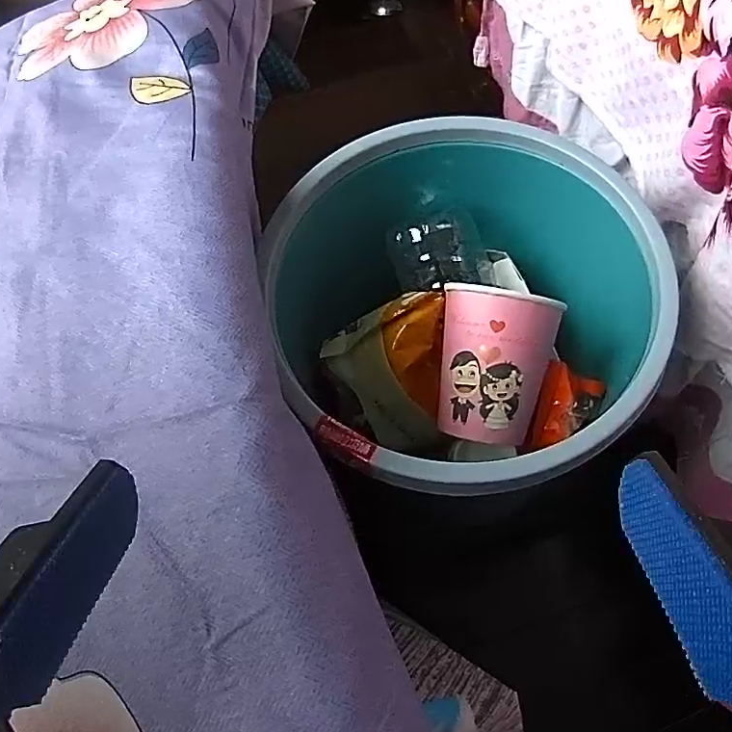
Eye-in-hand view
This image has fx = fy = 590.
**Question:** Test: the pink cup width greater than 10 cm?
[A] Yes
[B] No
**Answer:** B

**Question:** How far are the pink cup @ x=497, y=334 and the teal bin @ x=583, y=239 from each other?
[A] 11.3 cm
[B] 23.8 cm
[C] 50.1 cm
[D] 5.4 cm
**Answer:** A

**Question:** The pink cup or the teal bin: which one is nearer the camera?
[A] the teal bin
[B] the pink cup
**Answer:** B

